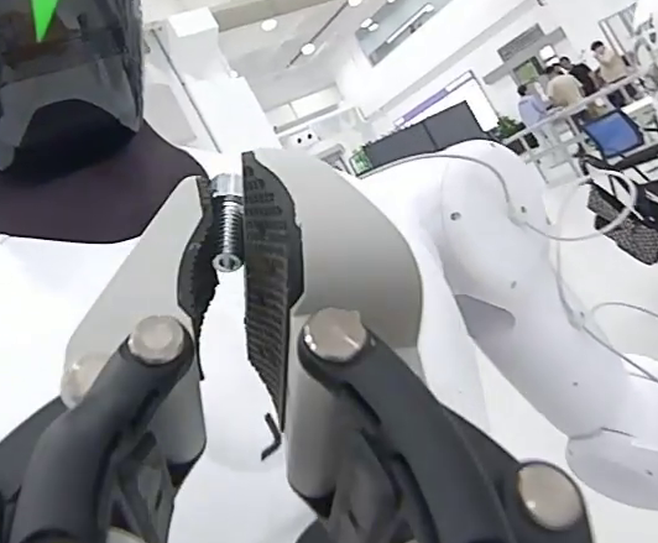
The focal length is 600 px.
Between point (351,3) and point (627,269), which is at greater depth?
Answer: point (351,3)
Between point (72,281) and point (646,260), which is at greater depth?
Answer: point (646,260)
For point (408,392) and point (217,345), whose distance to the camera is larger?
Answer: point (217,345)
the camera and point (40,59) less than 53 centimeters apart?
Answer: yes
